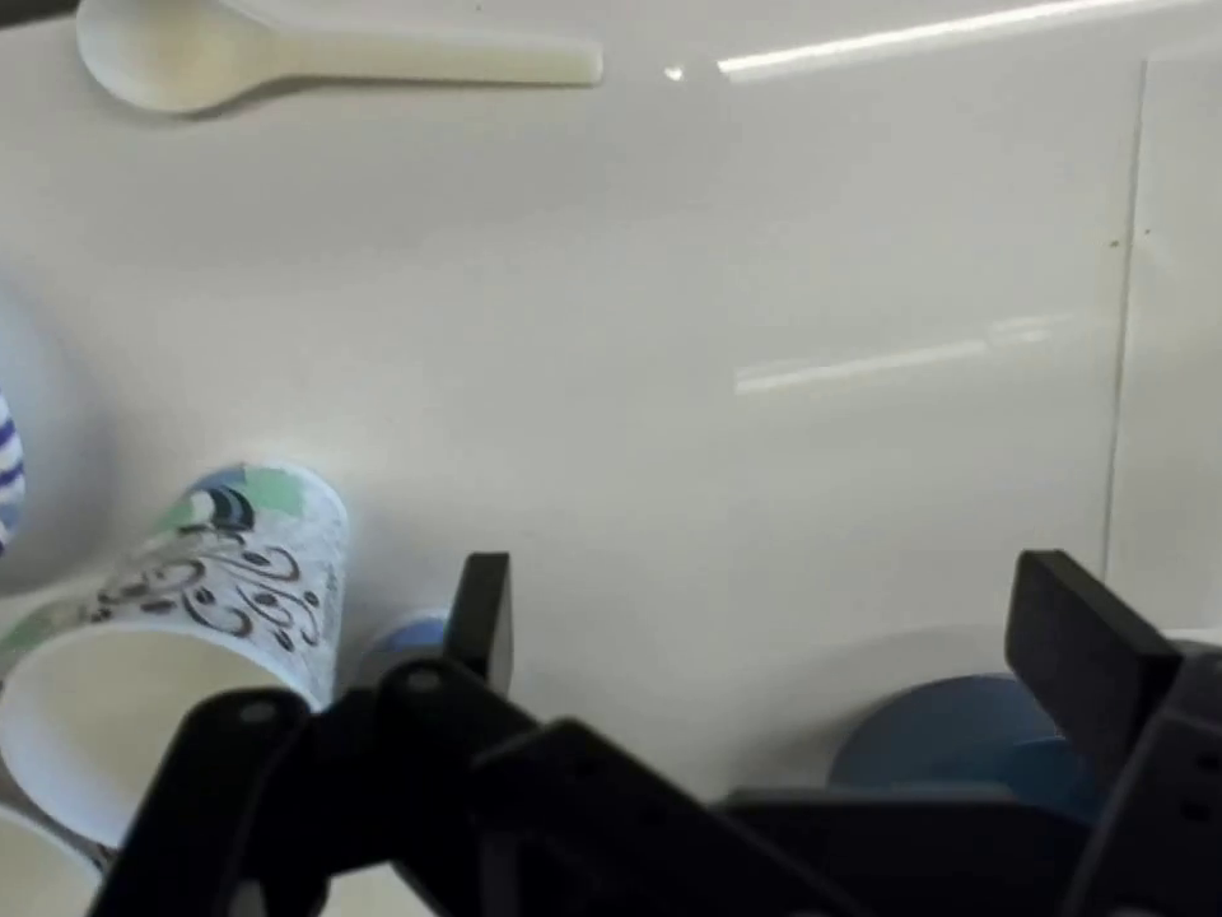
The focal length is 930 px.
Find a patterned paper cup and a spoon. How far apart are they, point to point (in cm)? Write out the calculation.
Patterned paper cup: pixel (214, 619), depth ≈ 25.0 cm
Spoon: pixel (175, 52), depth ≈ 27.0 cm
Difference across the image ≈ 16.2 cm
Depth difference = 27.0 - 25.0 = 2.0 cm
Straight-line distance = √(difference across the image² + depth difference²) = √(16.2² + 2.0²) = 16.3 cm
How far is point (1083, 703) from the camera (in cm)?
13.6
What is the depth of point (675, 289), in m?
0.32
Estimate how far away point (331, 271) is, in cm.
31.1
